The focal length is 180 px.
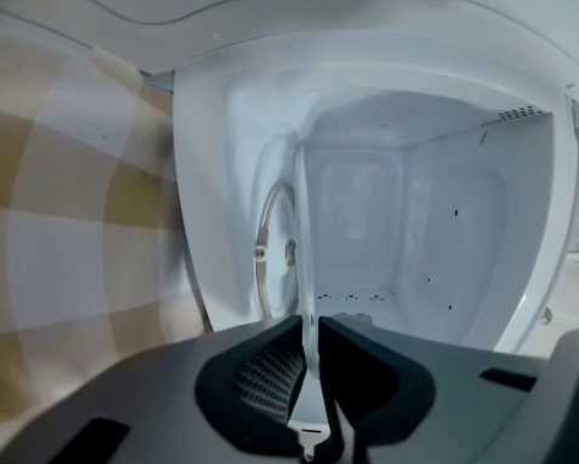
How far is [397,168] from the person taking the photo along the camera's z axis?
0.272 meters

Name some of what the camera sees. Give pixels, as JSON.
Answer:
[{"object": "glass turntable plate", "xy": [304, 277]}]

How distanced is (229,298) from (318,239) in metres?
0.260

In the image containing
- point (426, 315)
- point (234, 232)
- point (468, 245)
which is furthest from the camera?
point (426, 315)

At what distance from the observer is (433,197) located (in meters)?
0.203

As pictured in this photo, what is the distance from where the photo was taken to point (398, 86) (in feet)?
0.216

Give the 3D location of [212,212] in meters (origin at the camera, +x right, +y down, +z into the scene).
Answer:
(-0.037, -0.009, 0.086)

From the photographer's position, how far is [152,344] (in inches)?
3.22

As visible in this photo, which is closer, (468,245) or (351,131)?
(468,245)

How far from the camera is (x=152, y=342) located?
0.082 metres

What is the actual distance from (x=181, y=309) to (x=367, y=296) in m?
0.317

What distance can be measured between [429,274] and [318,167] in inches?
9.64

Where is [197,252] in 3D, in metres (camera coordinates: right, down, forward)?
(-0.049, 0.011, 0.095)

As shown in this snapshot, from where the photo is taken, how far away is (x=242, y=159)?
9.9 centimetres

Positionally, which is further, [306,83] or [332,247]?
[332,247]

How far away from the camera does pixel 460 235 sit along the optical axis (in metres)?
0.154

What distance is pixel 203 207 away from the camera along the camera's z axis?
8.6 cm

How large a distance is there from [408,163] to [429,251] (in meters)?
0.142
